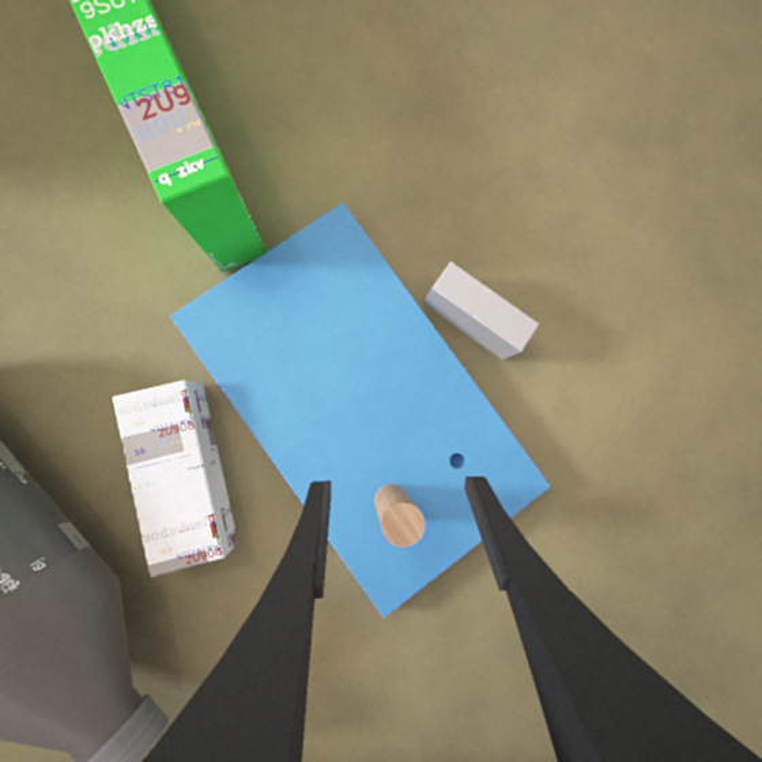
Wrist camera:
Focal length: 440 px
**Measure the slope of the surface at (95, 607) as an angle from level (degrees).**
77 deg

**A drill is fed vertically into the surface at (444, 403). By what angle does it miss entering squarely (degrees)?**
0 deg

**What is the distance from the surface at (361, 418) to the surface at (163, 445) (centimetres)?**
8.6 cm

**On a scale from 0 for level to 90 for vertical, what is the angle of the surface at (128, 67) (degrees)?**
0 deg

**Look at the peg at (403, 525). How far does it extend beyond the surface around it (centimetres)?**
4.8 cm

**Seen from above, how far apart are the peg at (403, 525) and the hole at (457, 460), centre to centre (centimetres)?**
3.6 cm

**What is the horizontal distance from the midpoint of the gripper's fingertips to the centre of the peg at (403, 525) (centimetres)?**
2.0 cm

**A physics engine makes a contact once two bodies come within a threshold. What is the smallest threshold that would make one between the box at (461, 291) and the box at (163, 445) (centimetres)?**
11.7 cm

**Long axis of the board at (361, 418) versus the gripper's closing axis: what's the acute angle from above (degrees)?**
55 deg

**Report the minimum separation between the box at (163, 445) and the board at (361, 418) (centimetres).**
0.8 cm

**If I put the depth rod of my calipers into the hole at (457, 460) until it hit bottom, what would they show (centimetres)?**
0.7 cm

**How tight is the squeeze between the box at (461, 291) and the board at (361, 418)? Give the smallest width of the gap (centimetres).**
0.6 cm

